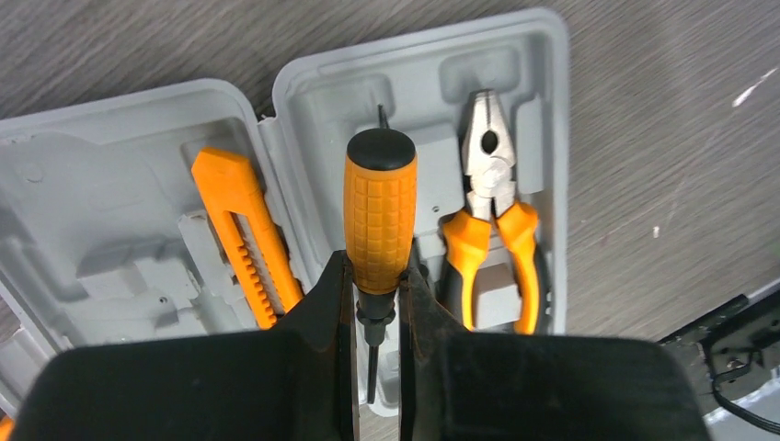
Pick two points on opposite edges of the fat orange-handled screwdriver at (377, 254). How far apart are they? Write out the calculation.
Real size ≈ 1.9 cm
Edges: (348, 254), (409, 254)
Size in pixels = 409 − 348 = 61 px
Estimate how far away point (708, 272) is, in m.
0.268
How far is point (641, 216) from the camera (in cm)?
23.5
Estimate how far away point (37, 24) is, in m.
0.144
